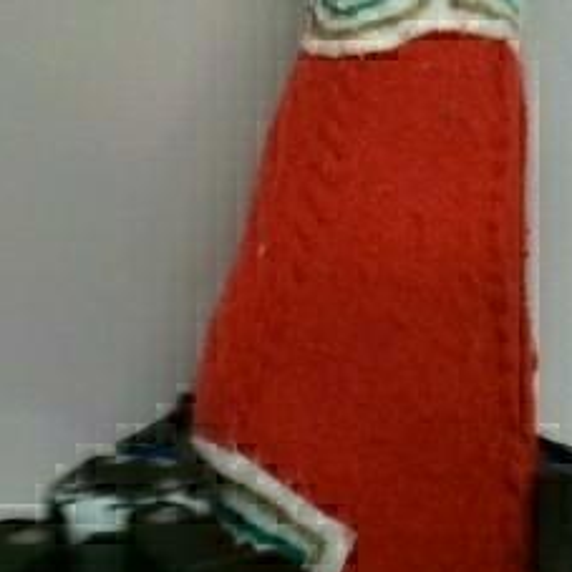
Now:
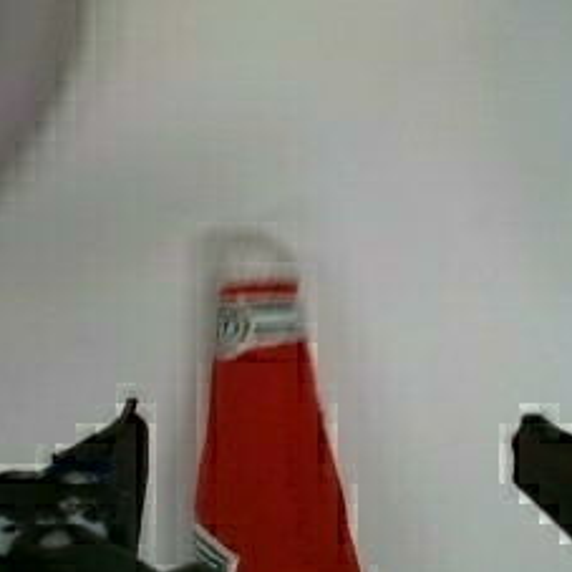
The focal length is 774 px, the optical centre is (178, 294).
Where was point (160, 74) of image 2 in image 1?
out of view
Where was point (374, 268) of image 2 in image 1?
out of view
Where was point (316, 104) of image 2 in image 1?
out of view
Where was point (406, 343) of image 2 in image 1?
out of view
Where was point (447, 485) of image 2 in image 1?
out of view
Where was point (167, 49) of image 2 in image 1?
out of view
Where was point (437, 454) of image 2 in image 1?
out of view
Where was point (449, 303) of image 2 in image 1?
out of view
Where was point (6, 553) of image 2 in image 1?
on the gripper
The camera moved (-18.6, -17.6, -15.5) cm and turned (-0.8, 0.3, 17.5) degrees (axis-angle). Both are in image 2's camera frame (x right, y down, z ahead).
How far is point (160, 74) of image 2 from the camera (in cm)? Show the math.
Match in image 1: out of view, so can't triangulate
Estimated depth ≈ 31.9 cm
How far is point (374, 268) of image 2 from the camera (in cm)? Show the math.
Match in image 1: out of view, so can't triangulate
Estimated depth ≈ 32.1 cm
